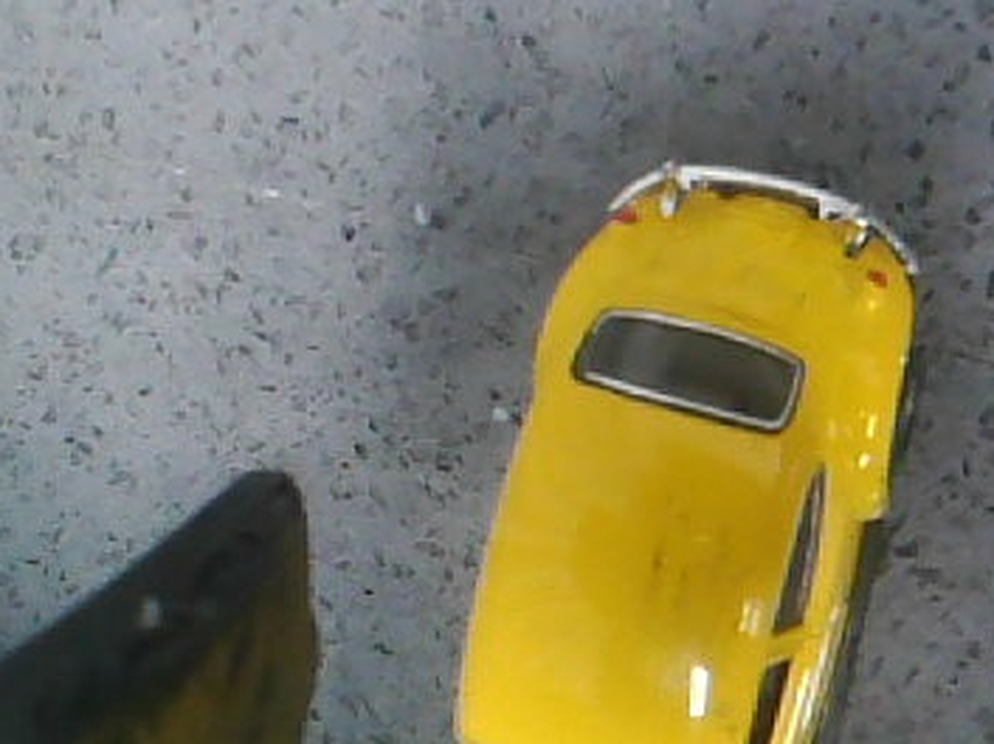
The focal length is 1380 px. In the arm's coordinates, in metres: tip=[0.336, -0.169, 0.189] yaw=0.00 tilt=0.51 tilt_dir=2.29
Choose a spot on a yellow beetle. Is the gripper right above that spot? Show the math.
Yellow beetle: pixel (685, 548)
Spot straight below the gripper: (752, 549)
Offset right in the picture ≈ -0.007 m
Offset up in the picture ≈ -0.001 m
Picture right, in the arm's axes = (cos(yaw), sin(yaw)) = (cos(0.00), sin(0.00)) = (1.000, 0.000)
Picture up, in the arm's axes = (-sin(yaw), cos(yaw)) = (0.000, 1.000)
Move = offset right * picture right + offset up * picture up = -0.007 * (1.000, 0.000) + (-0.001) * (0.000, 1.000) = (-0.007, -0.001) m
Goal = tip + move = (0.336, -0.169) + (-0.007, -0.001) = (0.329, -0.170) m
Length of the move = sqrt((-0.007)^2 + (-0.001)^2) = 0.007 m
Lined up (within 0.02 m)? 0.007 < 0.02, so yes
